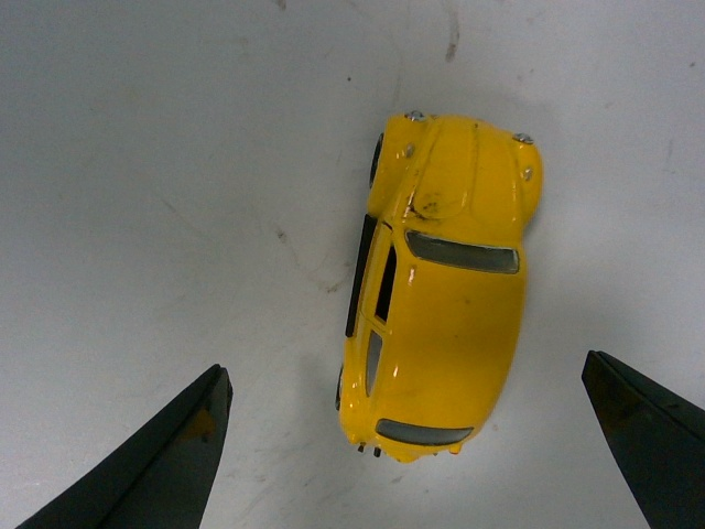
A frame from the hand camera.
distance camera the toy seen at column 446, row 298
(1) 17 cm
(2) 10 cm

2

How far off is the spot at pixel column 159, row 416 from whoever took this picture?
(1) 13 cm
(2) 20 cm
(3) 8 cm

3

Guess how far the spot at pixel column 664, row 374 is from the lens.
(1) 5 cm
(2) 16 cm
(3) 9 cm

2

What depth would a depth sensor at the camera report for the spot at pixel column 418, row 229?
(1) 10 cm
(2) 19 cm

1

